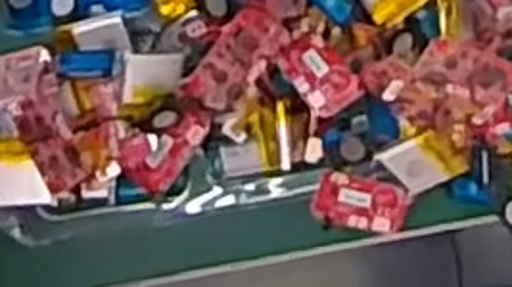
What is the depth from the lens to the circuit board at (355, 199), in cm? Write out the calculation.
Edges: (313, 194), (409, 209)
Physical span parallel to the image plane ≈ 2.8 cm
Apparent span = √((409 - 313)² + (209 - 194)²) = 97 px
Focal length ≈ 1170 px
Depth = focal length × physical span / apparent span = 1170 × 2.8 / 97 = 33.8 cm
